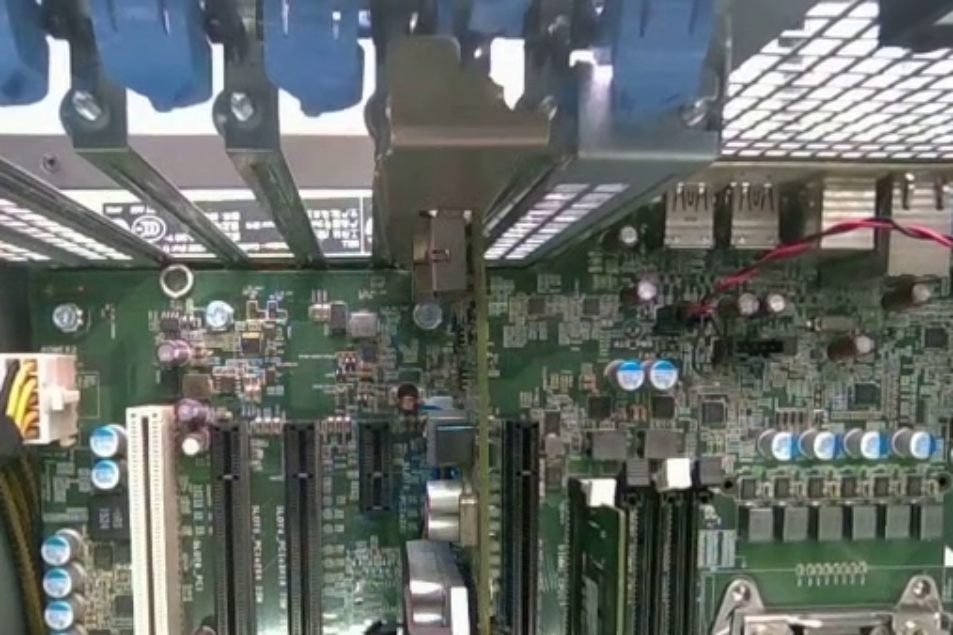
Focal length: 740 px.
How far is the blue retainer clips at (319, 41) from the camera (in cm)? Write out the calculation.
True size ≈ 1.1 cm
Edges: (263, 43), (357, 41)
Size in pixels = √((357 − 263)² + (43 − 41)²) = 94 px
Depth = focal length × true size ÷ size in pixels = 740 × 1.1 ÷ 94 = 8.7 cm
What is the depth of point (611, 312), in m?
0.211
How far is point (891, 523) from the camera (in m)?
0.212
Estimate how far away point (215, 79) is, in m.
0.096
